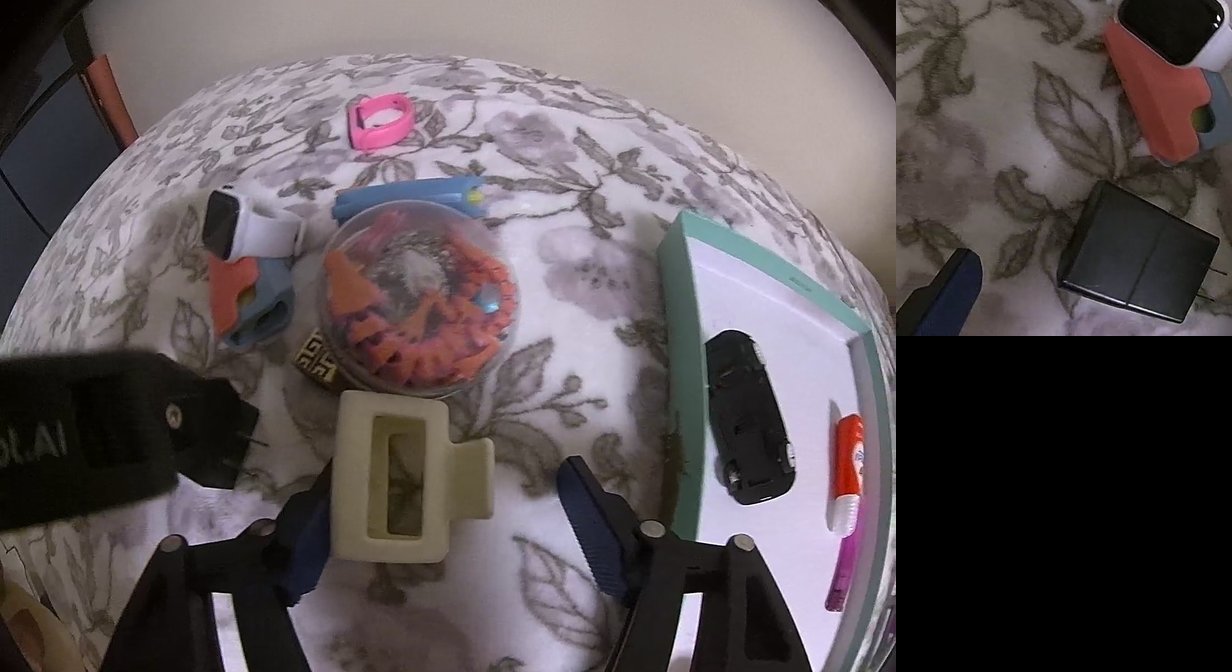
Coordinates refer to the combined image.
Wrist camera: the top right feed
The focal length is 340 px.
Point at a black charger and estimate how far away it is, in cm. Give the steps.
Location: (1137, 253)
Endpoints: (1115, 307), (1160, 208)
Size in the image = √((1160 - 1115)² + (307 - 208)²) = 109 px
Real size ≈ 3.9 cm
Depth = focal length · real size / size in the image = 340 · 3.9 / 109 = 12.2 cm
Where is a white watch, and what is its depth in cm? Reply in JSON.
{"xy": [1176, 18], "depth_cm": 11.7}
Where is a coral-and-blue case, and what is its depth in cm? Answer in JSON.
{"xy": [1167, 99], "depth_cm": 13.1}
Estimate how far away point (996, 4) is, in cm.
14.9
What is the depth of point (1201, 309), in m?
0.142
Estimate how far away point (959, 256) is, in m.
0.099
